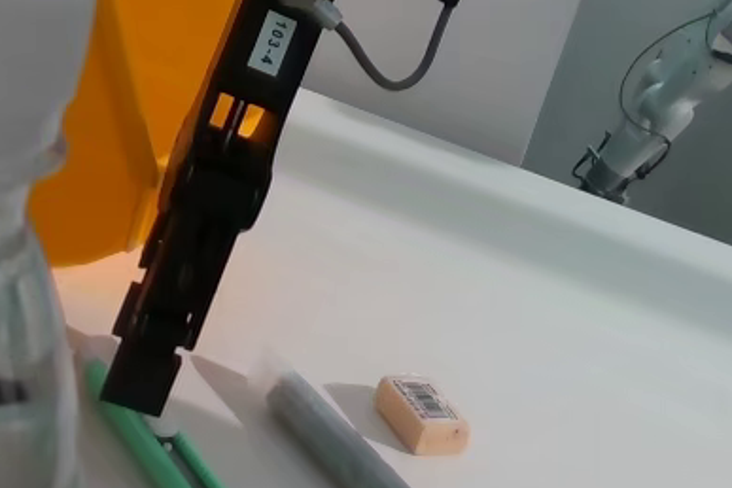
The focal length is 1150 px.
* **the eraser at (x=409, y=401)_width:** 2.2 cm
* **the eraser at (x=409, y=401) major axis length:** 3.5 cm
